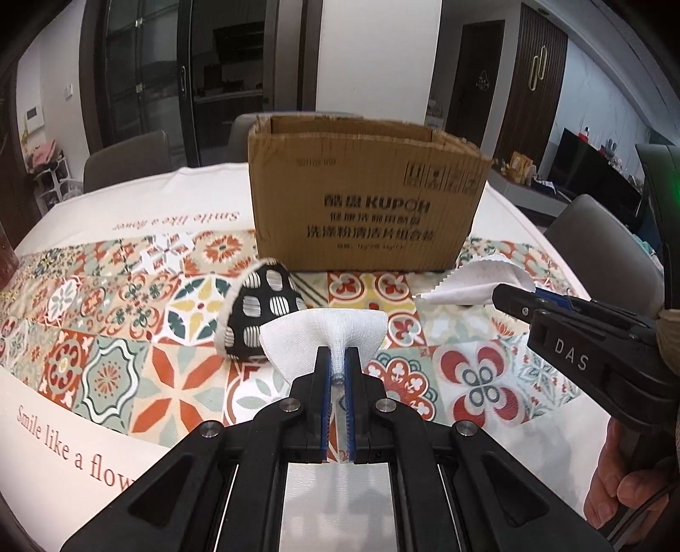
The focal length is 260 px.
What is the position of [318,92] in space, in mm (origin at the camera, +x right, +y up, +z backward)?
(-93, 987, -1042)

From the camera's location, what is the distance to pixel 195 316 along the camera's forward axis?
0.785 ft

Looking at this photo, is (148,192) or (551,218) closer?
(148,192)

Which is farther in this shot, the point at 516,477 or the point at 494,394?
the point at 494,394

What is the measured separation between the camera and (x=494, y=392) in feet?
0.656

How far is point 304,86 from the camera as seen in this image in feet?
3.321

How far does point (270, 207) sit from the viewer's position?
0.225 metres

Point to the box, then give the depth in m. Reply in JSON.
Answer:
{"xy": [366, 204], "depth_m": 0.231}

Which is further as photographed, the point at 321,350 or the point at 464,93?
the point at 464,93

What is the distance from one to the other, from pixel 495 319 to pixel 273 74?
64.32 inches

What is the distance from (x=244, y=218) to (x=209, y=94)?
364.0 centimetres

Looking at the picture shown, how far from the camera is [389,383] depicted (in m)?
0.207

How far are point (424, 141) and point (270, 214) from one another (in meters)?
0.247

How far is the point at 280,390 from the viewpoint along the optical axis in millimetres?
197

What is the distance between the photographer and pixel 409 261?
28.7 cm

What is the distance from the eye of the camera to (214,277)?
280 mm

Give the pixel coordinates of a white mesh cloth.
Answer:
(327, 329)

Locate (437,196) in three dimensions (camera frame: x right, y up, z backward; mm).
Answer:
(98, 89, -228)

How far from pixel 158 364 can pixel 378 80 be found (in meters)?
1.430
